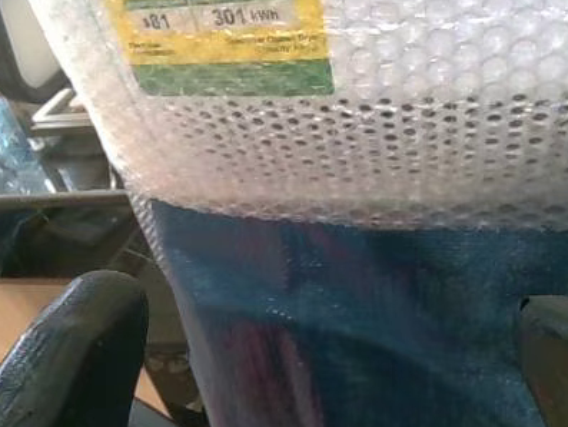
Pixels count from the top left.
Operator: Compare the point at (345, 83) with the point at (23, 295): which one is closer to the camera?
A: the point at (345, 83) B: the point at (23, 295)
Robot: A
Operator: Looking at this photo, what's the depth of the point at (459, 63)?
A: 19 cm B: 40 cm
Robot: A
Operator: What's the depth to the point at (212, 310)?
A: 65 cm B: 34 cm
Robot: B
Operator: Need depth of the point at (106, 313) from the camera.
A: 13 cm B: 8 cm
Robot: B
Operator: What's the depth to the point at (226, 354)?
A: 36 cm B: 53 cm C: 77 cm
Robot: A
